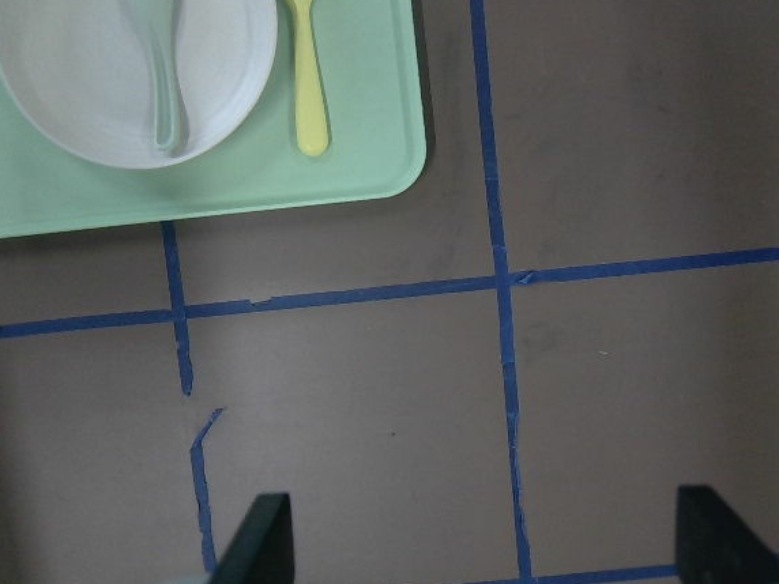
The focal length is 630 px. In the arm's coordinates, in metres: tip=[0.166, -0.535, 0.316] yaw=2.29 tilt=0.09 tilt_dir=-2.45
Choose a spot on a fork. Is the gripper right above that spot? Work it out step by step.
Fork: at (313, 144)
Where the gripper would land: (452, 347)
Gap right in the picture ≈ -0.098 m
Gap up in the picture ≈ 0.152 m
Picture right, in the arm's axes = (cos(yaw), sin(yaw)) = (cos(2.29), sin(2.29)) = (-0.659, 0.752)
Picture up, in the arm's axes = (-sin(yaw), cos(yaw)) = (-0.752, -0.659)
Move = gap right * picture right + gap up * picture up = -0.098 * (-0.659, 0.752) + 0.152 * (-0.752, -0.659) = (-0.050, -0.174) m
New position = tip + move = (0.166, -0.535) + (-0.050, -0.174) = (0.116, -0.709) m
Length of the move = sqrt((-0.050)^2 + (-0.174)^2) = 0.181 m
Lined up (within 0.02 m)? 0.181 >= 0.02, so no
